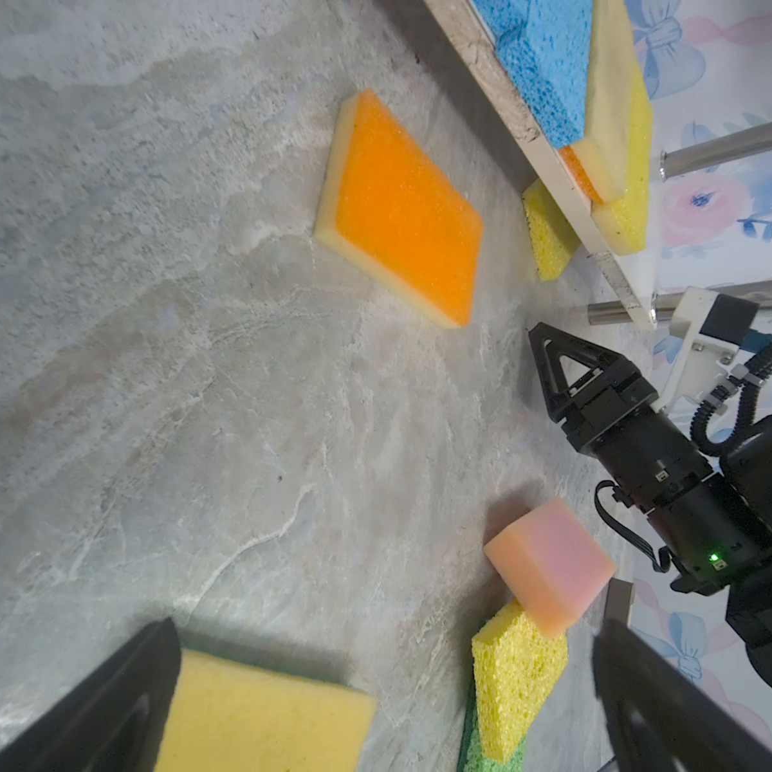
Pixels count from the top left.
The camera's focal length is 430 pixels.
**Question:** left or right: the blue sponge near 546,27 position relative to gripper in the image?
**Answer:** right

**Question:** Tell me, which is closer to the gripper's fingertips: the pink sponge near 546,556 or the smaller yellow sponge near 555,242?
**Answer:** the pink sponge

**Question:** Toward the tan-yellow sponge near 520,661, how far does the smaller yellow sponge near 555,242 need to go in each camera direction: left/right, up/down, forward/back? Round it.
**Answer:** 6 cm to the left, 30 cm down and 9 cm back

